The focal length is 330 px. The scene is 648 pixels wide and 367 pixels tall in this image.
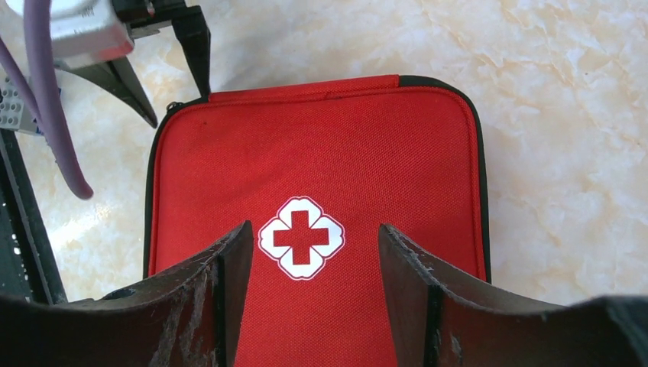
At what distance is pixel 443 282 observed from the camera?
0.276 ft

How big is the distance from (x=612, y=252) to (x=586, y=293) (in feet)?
0.138

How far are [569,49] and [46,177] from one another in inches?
23.52

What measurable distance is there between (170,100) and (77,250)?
0.685ft

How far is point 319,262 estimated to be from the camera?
0.238 metres

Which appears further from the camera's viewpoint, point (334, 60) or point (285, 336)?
point (334, 60)

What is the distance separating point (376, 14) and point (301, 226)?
247 mm

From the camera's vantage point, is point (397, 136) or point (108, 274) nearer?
point (397, 136)

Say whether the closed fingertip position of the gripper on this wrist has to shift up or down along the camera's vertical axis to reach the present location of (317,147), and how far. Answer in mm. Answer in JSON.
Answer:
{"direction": "up", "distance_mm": 49}

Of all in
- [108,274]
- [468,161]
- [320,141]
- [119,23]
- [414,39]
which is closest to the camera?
[119,23]

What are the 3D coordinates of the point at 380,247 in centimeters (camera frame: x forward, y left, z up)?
(14.5, -2.5, -2.7)

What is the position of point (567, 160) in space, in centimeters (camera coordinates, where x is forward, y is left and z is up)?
(30.0, -22.3, 2.3)

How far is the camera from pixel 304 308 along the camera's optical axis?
0.237m

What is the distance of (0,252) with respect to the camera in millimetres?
403

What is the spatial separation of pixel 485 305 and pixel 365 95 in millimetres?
205

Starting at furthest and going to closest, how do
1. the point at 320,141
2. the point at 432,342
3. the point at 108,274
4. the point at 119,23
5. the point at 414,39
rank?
1. the point at 108,274
2. the point at 414,39
3. the point at 320,141
4. the point at 119,23
5. the point at 432,342

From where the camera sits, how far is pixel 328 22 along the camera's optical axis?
0.358 m

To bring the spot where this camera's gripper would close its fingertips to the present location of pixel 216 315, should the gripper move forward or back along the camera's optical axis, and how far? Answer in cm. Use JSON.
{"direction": "back", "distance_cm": 5.3}

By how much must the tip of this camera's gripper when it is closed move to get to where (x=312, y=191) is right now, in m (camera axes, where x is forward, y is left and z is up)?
(0.097, 0.005, 0.016)

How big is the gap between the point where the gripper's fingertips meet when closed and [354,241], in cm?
9.2

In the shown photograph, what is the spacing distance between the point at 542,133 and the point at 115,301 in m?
0.351

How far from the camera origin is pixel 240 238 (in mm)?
123

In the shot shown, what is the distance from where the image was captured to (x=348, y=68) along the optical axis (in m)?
0.348

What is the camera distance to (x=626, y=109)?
0.968ft

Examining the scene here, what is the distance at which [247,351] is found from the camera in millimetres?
240

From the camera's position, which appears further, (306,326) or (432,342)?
(306,326)

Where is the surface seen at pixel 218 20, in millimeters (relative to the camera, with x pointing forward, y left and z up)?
(384, 123, 194)
